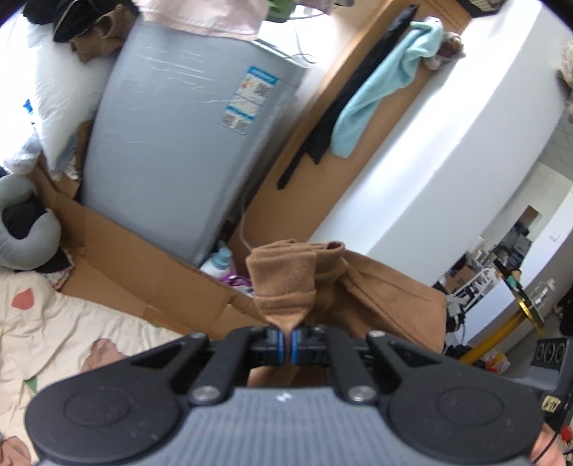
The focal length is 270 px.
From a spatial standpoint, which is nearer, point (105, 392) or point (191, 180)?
point (105, 392)

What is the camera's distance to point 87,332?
549 mm

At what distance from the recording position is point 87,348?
52.1 cm

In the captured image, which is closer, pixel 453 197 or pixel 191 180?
pixel 453 197

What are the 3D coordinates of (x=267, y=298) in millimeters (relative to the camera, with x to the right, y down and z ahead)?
(-8, 21, 122)

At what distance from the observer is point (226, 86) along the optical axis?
0.477 metres

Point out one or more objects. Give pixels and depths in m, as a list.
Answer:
- brown garment (286, 284): 0.123 m
- grey appliance (186, 151): 0.557 m
- cream printed bed cover (72, 333): 0.515 m

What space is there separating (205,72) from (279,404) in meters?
0.604

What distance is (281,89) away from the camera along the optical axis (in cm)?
49.9

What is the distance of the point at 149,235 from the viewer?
68.2cm

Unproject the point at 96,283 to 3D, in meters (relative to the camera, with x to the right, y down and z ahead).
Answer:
(-0.599, 0.097, 0.692)

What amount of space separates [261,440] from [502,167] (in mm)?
706

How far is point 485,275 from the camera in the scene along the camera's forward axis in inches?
78.67

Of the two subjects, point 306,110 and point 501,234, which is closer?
point 306,110

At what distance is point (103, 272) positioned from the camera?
0.732 meters

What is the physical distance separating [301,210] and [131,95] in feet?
2.104

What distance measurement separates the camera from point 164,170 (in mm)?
581

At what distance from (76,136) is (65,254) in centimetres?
37.2
